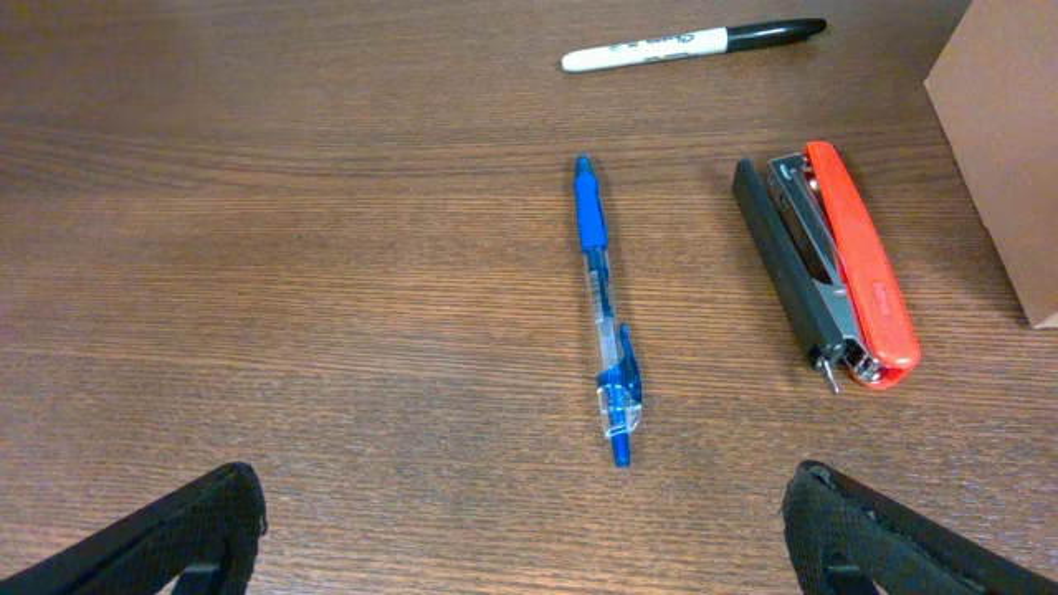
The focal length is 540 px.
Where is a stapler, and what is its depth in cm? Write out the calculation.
Pixel: (805, 215)
Endpoints: (781, 157), (881, 388)
Size in pixels = √((881 - 781)² + (388 - 157)²) = 252 px
Real size ≈ 10.1 cm
Depth = focal length × real size / size in pixels = 540 × 10.1 / 252 = 21.6 cm
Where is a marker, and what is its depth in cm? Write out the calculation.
Pixel: (724, 40)
Endpoints: (562, 61), (826, 26)
Size in pixels = √((826 - 562)² + (61 - 26)²) = 266 px
Real size ≈ 13.8 cm
Depth = focal length × real size / size in pixels = 540 × 13.8 / 266 = 28.0 cm
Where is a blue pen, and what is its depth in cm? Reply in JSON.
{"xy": [619, 387], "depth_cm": 19.3}
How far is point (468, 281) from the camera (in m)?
0.24
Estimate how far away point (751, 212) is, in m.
0.22
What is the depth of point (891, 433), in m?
0.18
